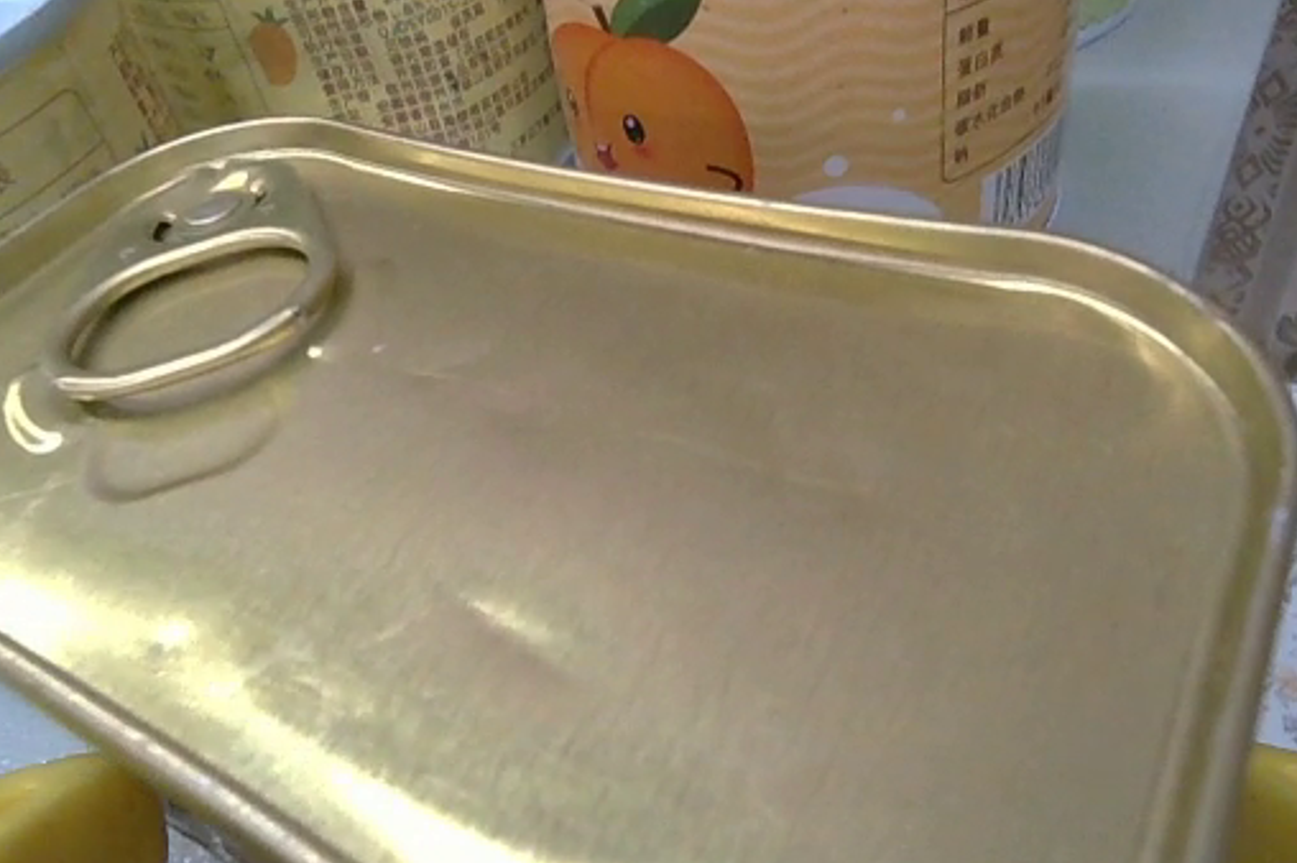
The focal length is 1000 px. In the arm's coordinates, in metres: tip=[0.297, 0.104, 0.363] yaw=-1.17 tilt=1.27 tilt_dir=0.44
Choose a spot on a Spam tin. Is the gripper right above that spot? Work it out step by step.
Spam tin: pixel (499, 545)
Going straight down, the gripper lands at: (658, 795)
Error right in the image ≈ -0.002 m
Error up in the image ≈ -0.009 m, ignoring height (the point only appears above the landing spot because of the viewpoint)
Image right, in the arm's axes = (cos(yaw), sin(yaw)) = (cos(-1.17), sin(-1.17)) = (0.390, -0.921)
Image up, in the arm's axes = (-sin(yaw), cos(yaw)) = (0.921, 0.390)
Move = error right × image right + error up × image up = -0.002 × (0.390, -0.921) + (-0.009) × (0.921, 0.390) = (-0.009, -0.002) m
Target = tip + move = (0.297, 0.104) + (-0.009, -0.002) = (0.288, 0.102) m
Distance to move = √((-0.009)² + (-0.002)²) = 0.009 m
Lined up (within 0.02 m)? 0.009 < 0.02, so yes
